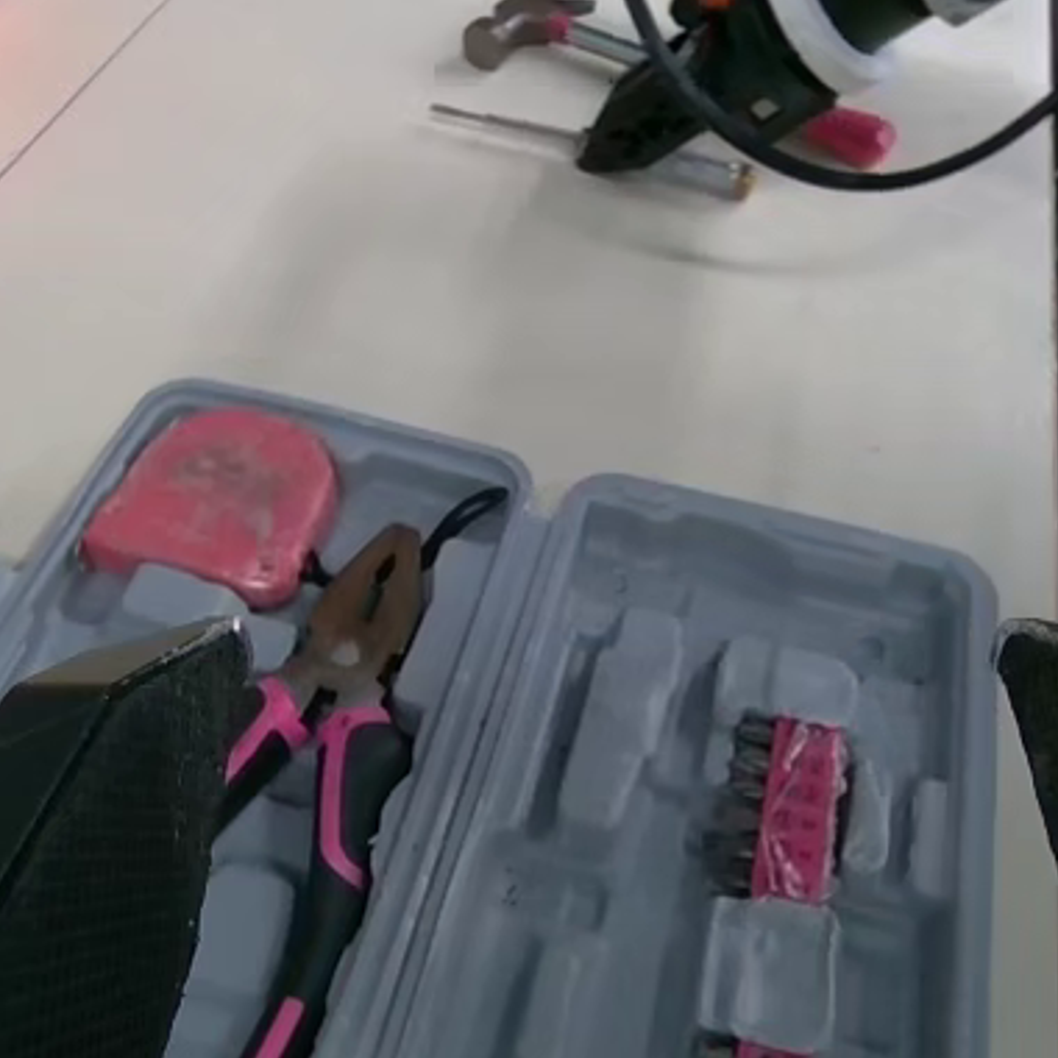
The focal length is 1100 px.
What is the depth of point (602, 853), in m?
0.26
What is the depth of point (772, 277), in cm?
40.1
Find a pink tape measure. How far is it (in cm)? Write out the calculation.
Position in the image: (207, 491)
Endpoints: (124, 474), (326, 527)
Size in pixels = √((326 - 124)² + (527 - 474)²) = 209 px
True size ≈ 6.0 cm
Distance from the camera = focal length · true size / size in pixels = 1100 · 6.0 / 209 = 31.6 cm
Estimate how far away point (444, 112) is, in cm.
45.5
